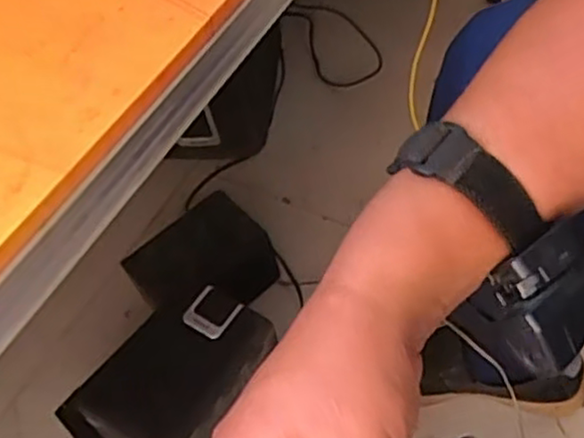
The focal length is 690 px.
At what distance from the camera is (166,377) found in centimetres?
58.3

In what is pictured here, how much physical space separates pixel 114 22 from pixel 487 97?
19.1 cm

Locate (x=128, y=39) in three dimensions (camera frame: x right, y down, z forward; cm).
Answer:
(-7.8, -8.8, 34.2)

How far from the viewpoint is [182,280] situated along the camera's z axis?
797 mm

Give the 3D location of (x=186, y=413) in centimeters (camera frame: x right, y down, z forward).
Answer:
(-8.0, 15.2, 56.8)

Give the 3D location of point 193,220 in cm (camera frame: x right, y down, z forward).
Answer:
(-11.2, 0.0, 83.8)

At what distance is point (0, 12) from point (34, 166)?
4.57 inches

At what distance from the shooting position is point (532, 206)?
0.28 meters

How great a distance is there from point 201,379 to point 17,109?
321mm

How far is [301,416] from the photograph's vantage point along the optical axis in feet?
0.81

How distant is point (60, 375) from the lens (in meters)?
0.82

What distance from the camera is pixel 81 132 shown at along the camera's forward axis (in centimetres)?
30.7

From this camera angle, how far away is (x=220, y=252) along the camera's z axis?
0.84 m

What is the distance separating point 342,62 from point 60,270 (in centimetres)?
79.5

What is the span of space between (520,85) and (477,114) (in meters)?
0.02

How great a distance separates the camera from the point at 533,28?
0.951ft

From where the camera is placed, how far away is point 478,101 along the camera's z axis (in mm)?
282

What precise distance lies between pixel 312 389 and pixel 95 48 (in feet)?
0.65
